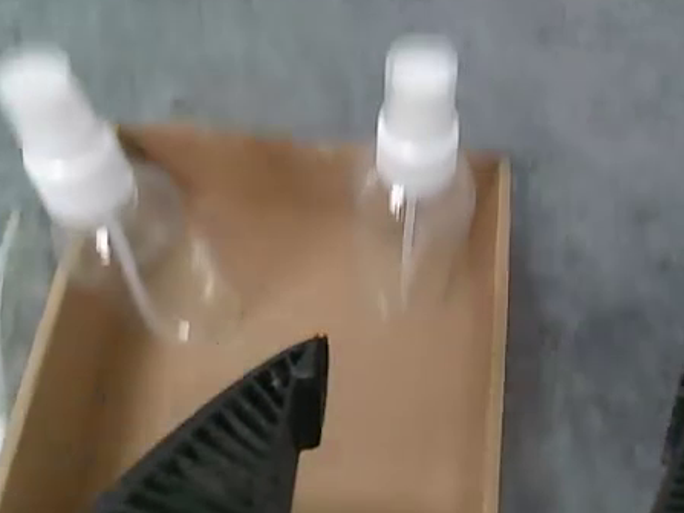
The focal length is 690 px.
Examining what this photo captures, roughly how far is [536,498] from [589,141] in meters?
0.221

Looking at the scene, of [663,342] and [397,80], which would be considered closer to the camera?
[397,80]

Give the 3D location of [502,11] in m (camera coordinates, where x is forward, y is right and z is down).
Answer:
(0.478, 0.114, -0.175)

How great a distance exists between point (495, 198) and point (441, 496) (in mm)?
146

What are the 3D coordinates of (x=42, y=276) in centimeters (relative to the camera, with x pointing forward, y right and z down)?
(40.3, -16.6, 1.1)

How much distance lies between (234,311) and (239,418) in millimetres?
271

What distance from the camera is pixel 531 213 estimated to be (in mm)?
402

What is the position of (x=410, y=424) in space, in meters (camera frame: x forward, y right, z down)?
(0.346, 0.034, 0.084)

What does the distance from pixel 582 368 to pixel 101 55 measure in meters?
0.371

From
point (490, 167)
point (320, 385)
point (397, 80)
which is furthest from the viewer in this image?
point (490, 167)

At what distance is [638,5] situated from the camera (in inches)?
18.69

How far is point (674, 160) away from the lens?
415 mm

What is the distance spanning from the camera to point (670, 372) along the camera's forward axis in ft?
1.154

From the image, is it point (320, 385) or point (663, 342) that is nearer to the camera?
point (320, 385)

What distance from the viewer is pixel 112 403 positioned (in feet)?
1.147

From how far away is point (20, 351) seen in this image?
1.251 feet

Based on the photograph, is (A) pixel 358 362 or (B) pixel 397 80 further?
(A) pixel 358 362

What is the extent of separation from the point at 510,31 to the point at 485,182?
16.7cm

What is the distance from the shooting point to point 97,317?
335 millimetres

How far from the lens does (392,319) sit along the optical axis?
1.221 feet

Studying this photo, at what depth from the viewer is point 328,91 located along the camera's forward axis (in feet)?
1.511

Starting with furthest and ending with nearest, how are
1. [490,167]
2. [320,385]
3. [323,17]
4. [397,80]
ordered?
[323,17] → [490,167] → [397,80] → [320,385]

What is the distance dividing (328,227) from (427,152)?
0.473ft
